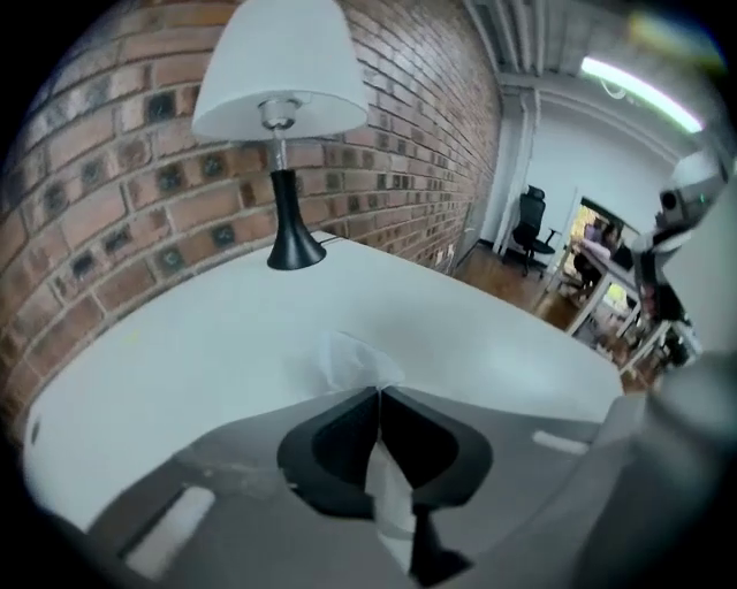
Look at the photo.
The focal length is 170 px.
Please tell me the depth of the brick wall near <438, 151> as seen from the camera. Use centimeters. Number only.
61.9
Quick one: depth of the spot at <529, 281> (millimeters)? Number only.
1748
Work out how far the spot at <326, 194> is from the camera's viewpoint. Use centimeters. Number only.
35.9
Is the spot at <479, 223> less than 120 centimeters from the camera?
No.
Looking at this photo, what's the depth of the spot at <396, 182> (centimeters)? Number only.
51.9
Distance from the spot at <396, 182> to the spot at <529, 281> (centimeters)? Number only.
224.6
